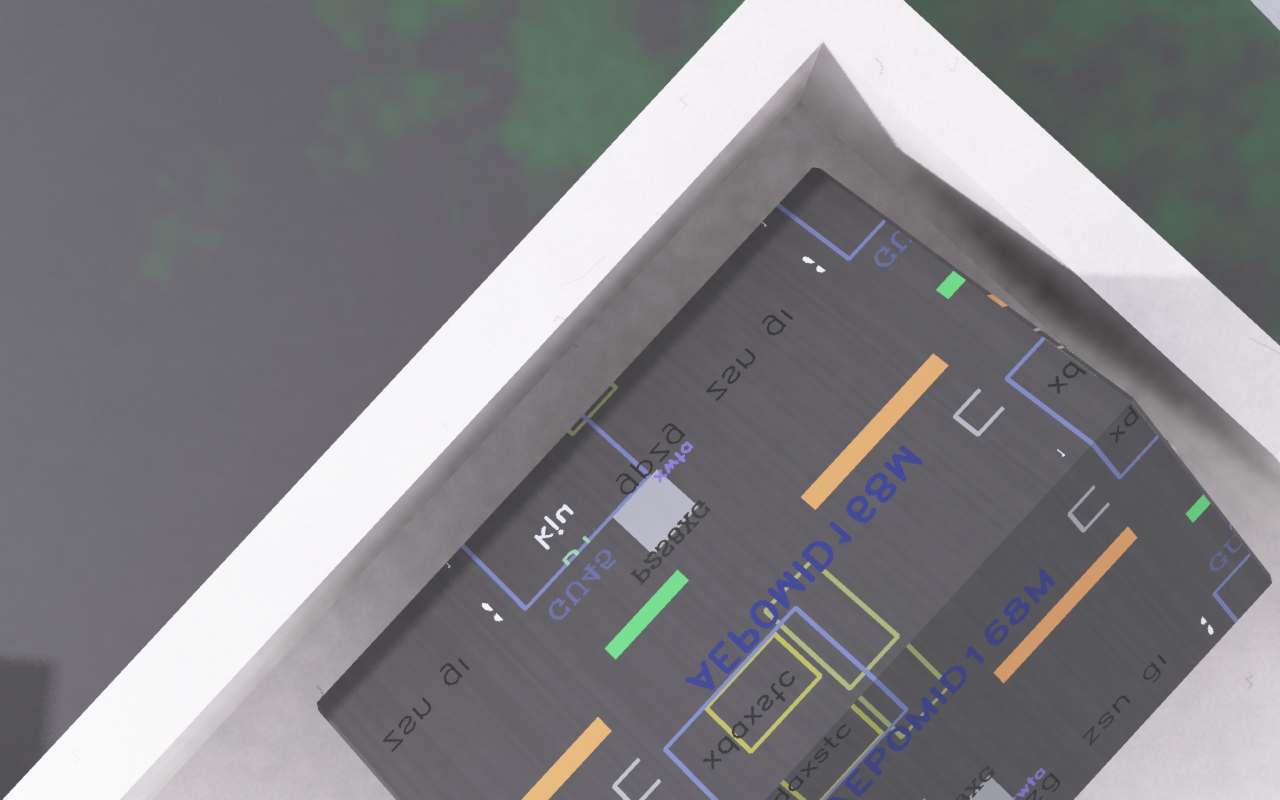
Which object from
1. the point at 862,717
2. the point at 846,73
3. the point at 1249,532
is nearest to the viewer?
the point at 862,717

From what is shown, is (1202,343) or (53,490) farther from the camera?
(53,490)

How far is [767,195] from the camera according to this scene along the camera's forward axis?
56.6 cm

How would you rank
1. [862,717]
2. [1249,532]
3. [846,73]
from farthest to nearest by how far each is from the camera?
[1249,532]
[846,73]
[862,717]

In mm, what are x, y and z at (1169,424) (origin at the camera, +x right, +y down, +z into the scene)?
(93, 4, 548)

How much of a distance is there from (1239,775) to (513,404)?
148 mm

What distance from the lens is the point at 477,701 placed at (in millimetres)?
499

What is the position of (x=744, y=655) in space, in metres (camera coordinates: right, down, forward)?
(0.016, 0.039, 0.477)

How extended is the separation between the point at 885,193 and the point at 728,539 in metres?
0.10

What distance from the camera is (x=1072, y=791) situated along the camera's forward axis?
0.51 m

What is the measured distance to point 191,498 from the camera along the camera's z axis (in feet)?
1.86

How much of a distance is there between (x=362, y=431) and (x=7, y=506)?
10.4 cm

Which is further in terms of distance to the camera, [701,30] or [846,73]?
[701,30]

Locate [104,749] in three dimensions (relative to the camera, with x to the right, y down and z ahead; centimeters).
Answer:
(-8.5, 5.5, 49.1)

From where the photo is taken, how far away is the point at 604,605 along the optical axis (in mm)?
496

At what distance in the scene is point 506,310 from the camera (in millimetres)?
493

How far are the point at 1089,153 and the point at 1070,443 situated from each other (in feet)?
0.38

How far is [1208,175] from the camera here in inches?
22.42

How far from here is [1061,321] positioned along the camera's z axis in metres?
0.55

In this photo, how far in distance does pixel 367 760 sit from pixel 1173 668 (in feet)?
0.43

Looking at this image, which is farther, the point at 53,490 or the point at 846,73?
the point at 53,490

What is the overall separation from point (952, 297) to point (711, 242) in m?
0.08

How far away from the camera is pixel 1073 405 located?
0.47m
